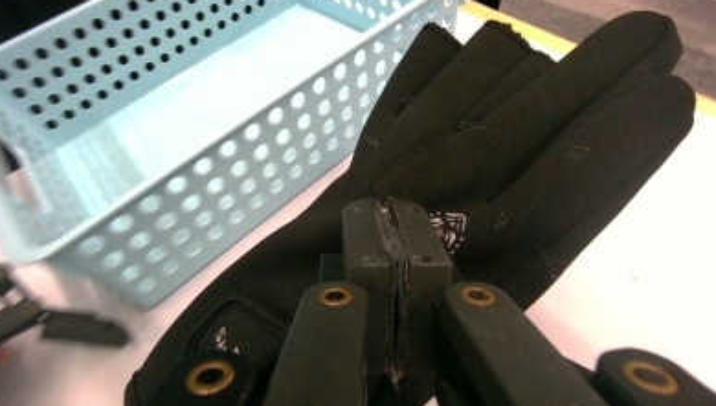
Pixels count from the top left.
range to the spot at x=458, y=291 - 7.2 centimeters.
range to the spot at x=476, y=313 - 6.5 centimeters.
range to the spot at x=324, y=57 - 34.7 centimeters.
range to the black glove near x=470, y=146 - 12.1 centimeters.
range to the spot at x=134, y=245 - 19.1 centimeters.
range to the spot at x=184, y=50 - 35.2 centimeters.
